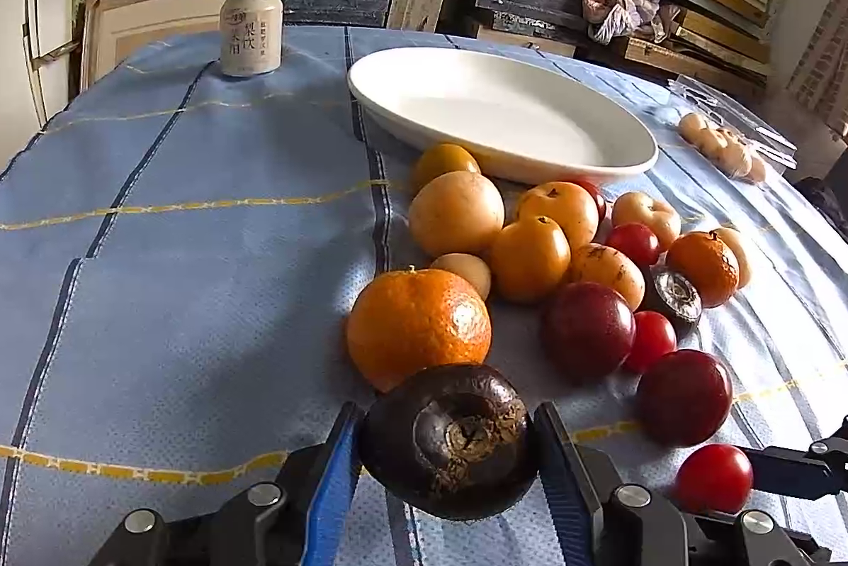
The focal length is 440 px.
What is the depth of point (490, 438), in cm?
10.8
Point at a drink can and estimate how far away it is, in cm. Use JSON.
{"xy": [251, 32], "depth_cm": 32.8}
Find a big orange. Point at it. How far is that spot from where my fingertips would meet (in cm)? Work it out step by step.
Where the fingertips would meet: at (449, 414), depth ≈ 13.1 cm
Big orange: at (419, 326), depth ≈ 12.9 cm
Ahead = object depth − fingertip depth = 12.9 − 13.1 = -0.2 cm
Right of the fingertips ≈ -0.9 cm
Down from the fingertips ≈ -2.7 cm
Distance = √(ahead² + right² + down²) = √((-0.2)² + (-0.9)² + (-2.7)²) = 2.9 cm
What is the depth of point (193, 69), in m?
0.38
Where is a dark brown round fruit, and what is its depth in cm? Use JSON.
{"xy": [456, 443], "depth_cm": 10.5}
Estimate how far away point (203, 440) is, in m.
0.13
